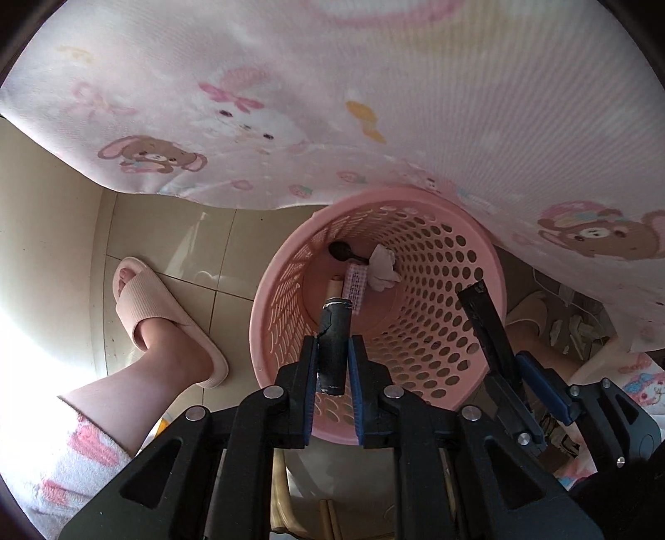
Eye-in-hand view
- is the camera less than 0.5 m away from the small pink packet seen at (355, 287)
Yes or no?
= Yes.
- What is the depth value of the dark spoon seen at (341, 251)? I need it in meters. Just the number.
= 0.392
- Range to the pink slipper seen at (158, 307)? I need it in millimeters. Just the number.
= 330
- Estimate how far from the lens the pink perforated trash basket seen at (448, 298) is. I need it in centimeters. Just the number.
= 29.9
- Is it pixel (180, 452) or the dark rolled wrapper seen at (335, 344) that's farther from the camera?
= dark rolled wrapper seen at (335, 344)
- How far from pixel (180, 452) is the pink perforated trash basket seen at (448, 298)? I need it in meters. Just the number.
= 0.316
